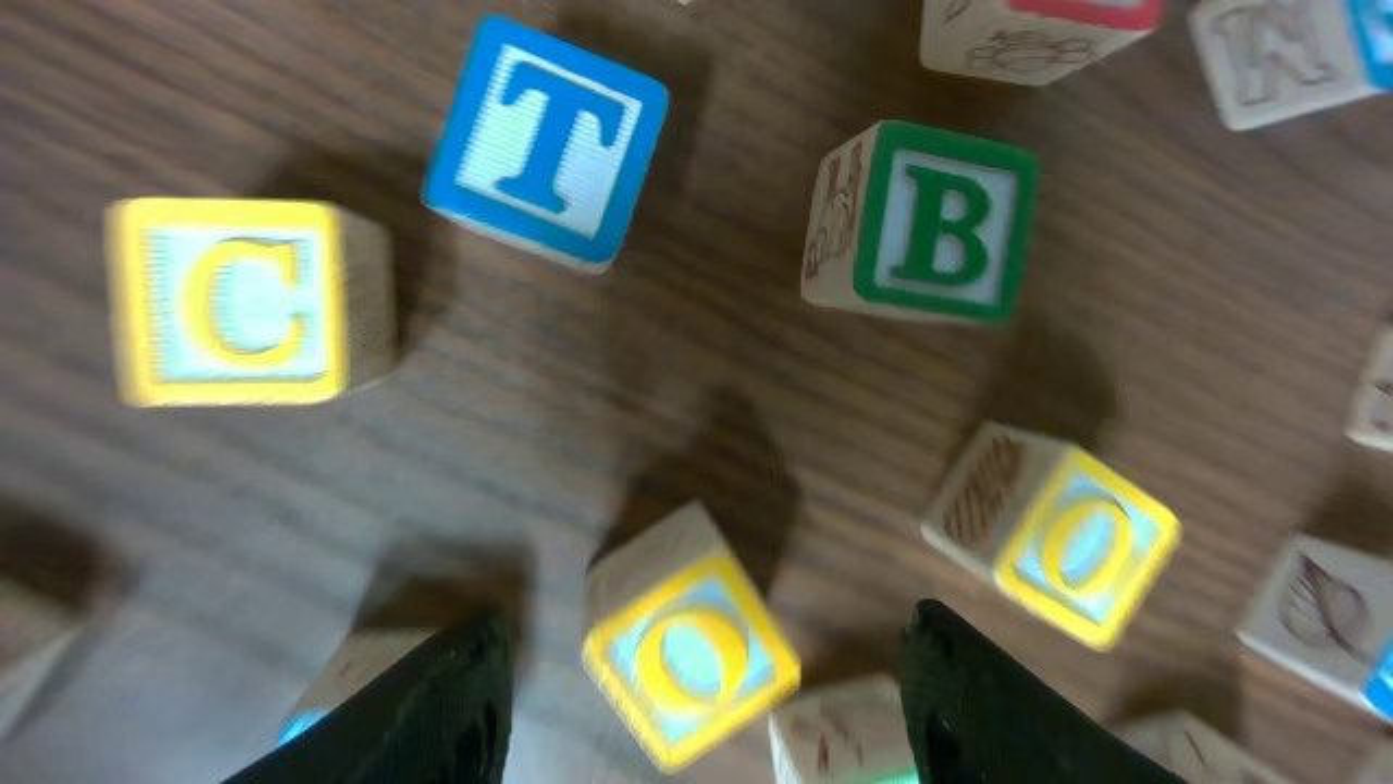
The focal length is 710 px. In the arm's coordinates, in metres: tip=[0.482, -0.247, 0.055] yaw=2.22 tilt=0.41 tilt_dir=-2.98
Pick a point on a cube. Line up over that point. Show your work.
Cube: pixel (688, 656)
Spot straight below the gripper: (667, 578)
Offset right in the image ≈ 0.003 m
Offset up in the image ≈ -0.014 m
Image right, in the arm's axes = (cos(yaw), sin(yaw)) = (cos(2.22), sin(2.22)) = (-0.605, 0.797)
Image up, in the arm's axes = (-sin(yaw), cos(yaw)) = (-0.797, -0.605)
Move = offset right × image right + offset up × image up = 0.003 × (-0.605, 0.797) + (-0.014) × (-0.797, -0.605) = (0.009, 0.011) m
New position = tip + move = (0.482, -0.247) + (0.009, 0.011) = (0.491, -0.236) m
Length of the move = √(0.009² + 0.011²) = 0.014 m
Lined up before moving (within 0.02 m)? 0.014 < 0.02, so yes
